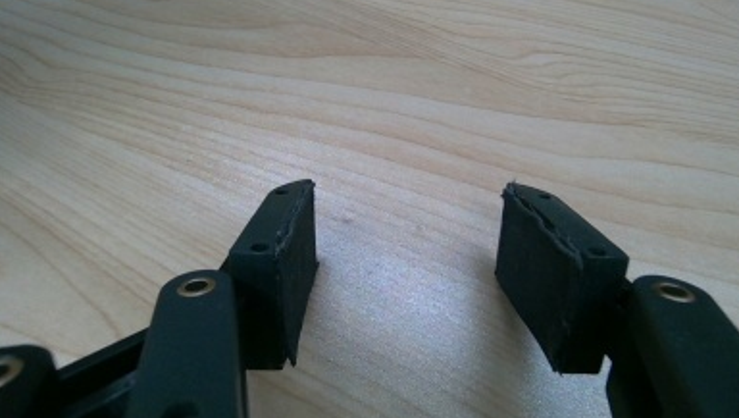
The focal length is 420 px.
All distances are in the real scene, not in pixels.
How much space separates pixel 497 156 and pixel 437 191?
0.96 inches

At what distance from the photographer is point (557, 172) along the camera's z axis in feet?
0.419

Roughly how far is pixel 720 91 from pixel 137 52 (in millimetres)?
218

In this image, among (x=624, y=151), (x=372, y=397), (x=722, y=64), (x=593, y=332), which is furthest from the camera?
(x=722, y=64)

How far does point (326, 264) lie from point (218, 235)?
31 mm

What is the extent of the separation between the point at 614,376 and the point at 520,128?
90mm

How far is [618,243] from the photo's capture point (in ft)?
0.372

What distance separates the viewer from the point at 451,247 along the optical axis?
113 mm

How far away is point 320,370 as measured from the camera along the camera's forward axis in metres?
0.095

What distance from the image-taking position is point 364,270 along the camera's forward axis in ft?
0.357

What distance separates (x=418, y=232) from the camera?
115 millimetres

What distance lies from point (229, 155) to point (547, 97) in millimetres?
110

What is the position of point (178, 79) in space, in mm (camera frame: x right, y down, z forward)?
(-69, -47, 151)

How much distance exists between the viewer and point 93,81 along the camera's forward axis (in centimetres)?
15.0

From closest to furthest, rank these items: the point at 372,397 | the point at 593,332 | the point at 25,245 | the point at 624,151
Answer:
the point at 593,332
the point at 372,397
the point at 25,245
the point at 624,151

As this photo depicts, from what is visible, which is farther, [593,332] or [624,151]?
[624,151]

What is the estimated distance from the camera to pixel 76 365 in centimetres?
6.3

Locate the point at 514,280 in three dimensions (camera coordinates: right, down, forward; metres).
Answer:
(0.031, 0.015, 0.088)

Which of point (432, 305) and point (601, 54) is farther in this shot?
point (601, 54)

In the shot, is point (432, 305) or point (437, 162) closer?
point (432, 305)

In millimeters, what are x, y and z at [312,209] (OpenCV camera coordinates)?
(-13, 0, 94)

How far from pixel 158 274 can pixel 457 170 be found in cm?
8.8

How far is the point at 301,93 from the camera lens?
14.7 centimetres
